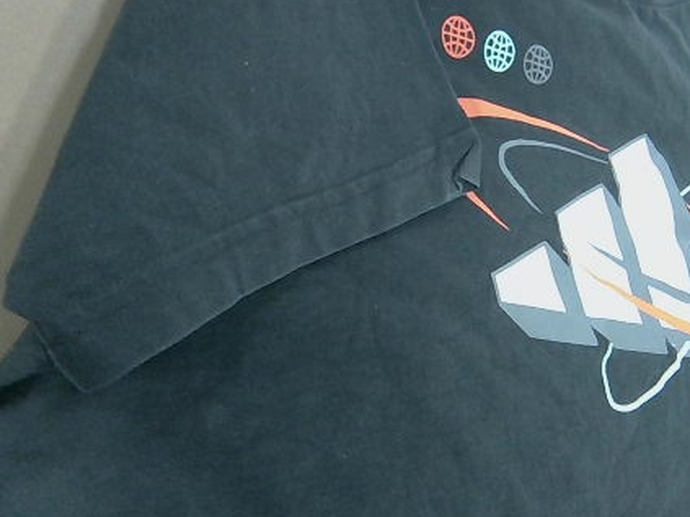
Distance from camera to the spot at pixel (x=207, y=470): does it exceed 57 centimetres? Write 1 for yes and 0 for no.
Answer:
0
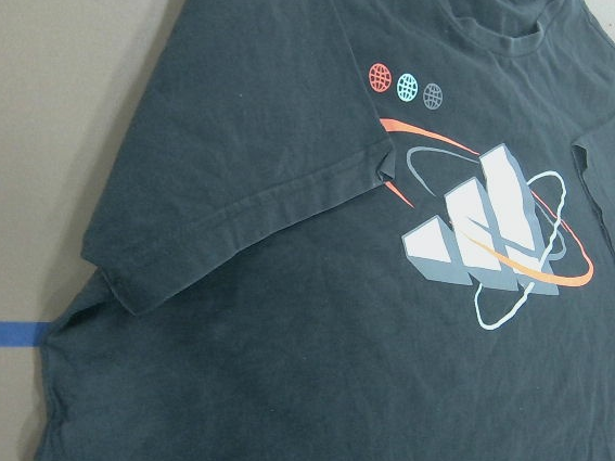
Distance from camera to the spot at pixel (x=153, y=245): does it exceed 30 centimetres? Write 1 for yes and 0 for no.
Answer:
0
